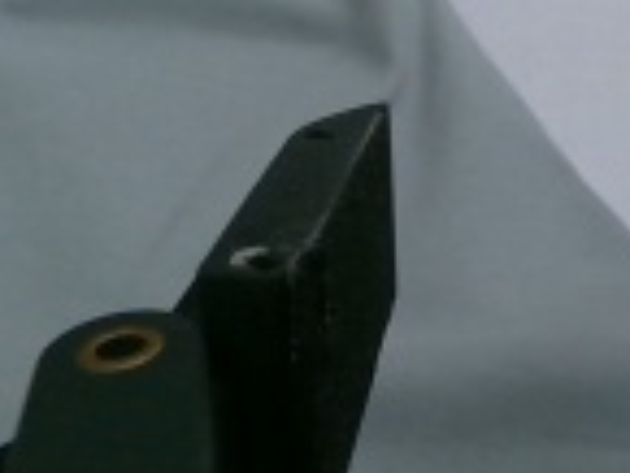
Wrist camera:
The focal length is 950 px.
Question: Check which of the surface at x=206, y=123 and the surface at x=619, y=214 is farther from the camera. Answer in a sentence.
Answer: The surface at x=206, y=123, it's more distant.

Question: How far does the camera sit from the surface at x=484, y=36, in mm? Tell me briefly.
Answer: 213 mm, roughly.

Question: At what distance from the camera does the surface at x=245, y=67 appear, in mm? Answer in a sentence.
Answer: The camera is 216 mm from the surface at x=245, y=67.

Question: distance from the surface at x=619, y=214 to the surface at x=301, y=418, in mm? Answer in a sentence.
Answer: It comes to 116 mm.

Question: How far away does the surface at x=301, y=418 sit from the point where this was shot, in mm? Answer in a sentence.
Answer: It's roughly 74 mm from the lens.

Question: What is the depth value of the surface at x=132, y=271, in mm? Tell me briefly.
Answer: 181 mm, roughly.

